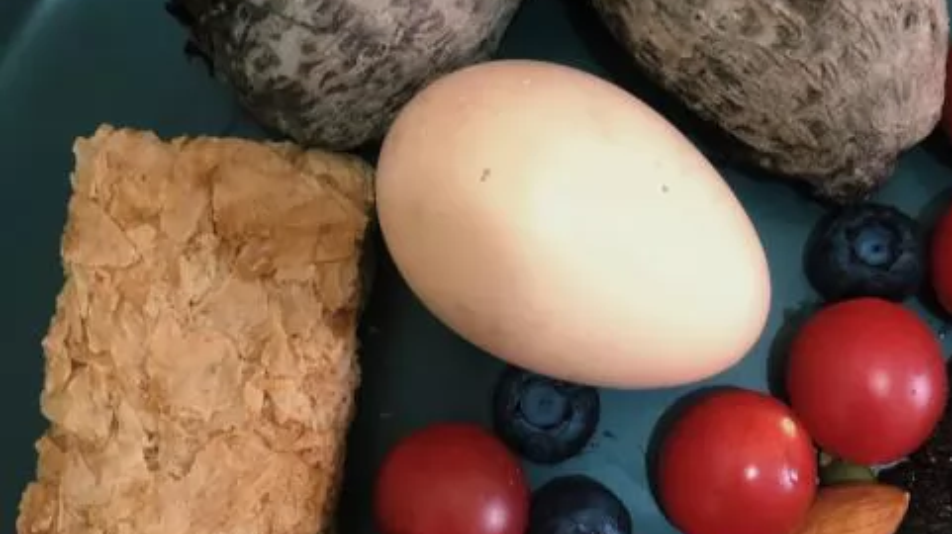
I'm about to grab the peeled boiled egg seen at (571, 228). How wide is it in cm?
3.8 centimetres
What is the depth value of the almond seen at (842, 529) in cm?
25.1 centimetres
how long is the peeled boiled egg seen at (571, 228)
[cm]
5.5 centimetres
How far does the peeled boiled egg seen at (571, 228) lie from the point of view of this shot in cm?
22.4 centimetres
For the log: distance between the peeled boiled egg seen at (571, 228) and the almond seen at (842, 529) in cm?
6.3 centimetres
